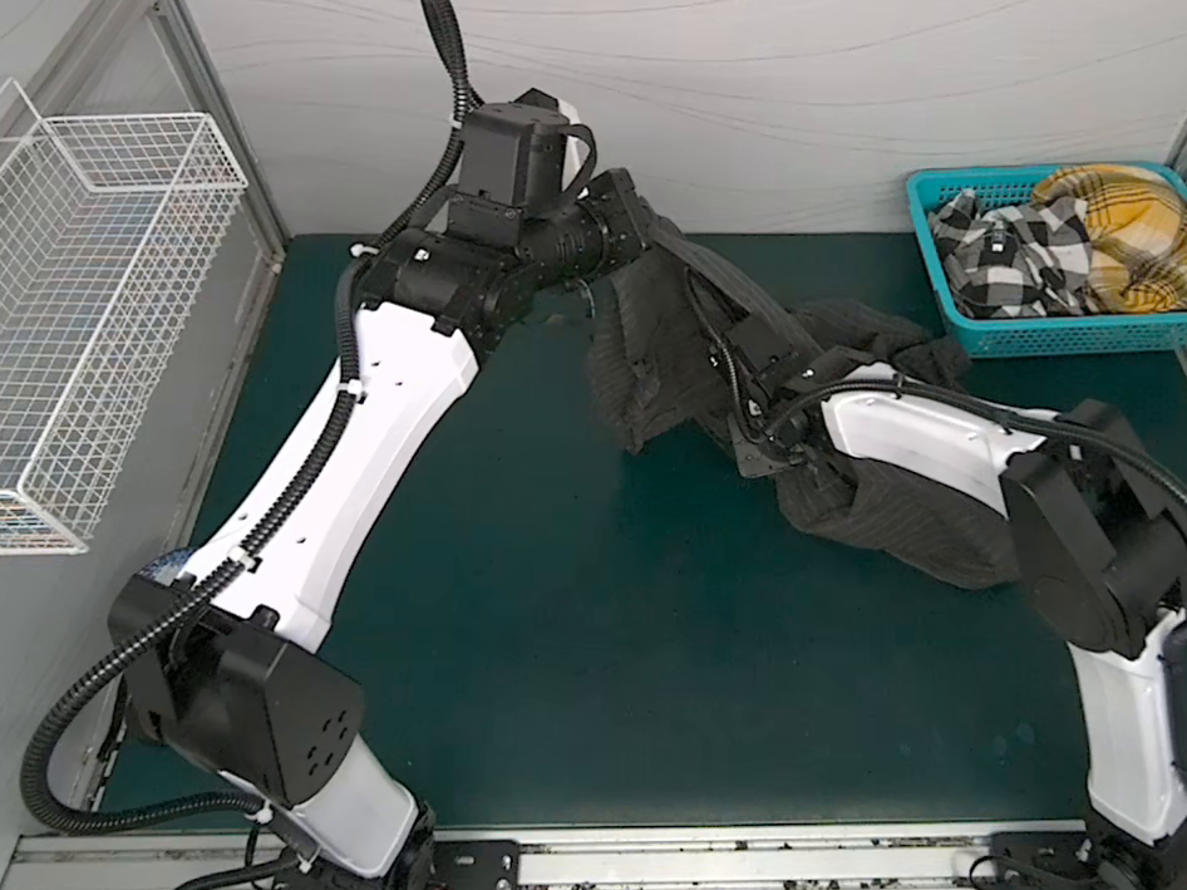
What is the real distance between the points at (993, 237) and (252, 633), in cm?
93.2
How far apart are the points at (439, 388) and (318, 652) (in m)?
0.148
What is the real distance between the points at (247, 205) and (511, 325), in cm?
79.9
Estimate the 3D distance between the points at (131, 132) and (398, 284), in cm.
41.6
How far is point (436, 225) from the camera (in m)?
0.588
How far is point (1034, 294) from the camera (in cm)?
106.9
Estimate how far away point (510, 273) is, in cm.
54.8
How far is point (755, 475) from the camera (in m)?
0.899
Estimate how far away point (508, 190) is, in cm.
56.2
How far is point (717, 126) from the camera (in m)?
1.170
